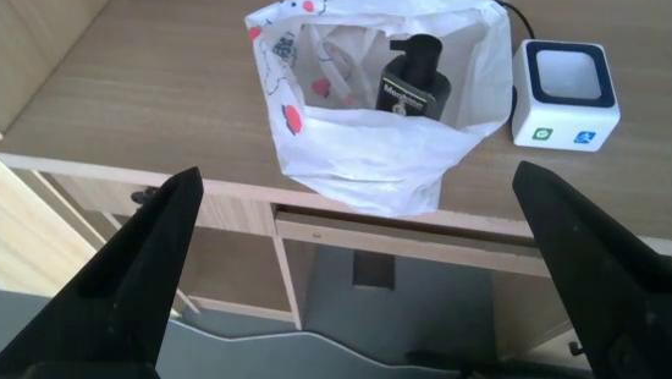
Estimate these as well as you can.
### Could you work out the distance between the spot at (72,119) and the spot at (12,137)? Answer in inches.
2.7 inches

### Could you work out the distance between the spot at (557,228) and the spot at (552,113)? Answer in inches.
15.0 inches

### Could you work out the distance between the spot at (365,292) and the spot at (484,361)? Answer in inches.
13.3 inches

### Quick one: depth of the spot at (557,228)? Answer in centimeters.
10.8 centimeters

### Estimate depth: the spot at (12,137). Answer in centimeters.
45.5 centimeters

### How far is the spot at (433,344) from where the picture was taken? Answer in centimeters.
103.0 centimeters

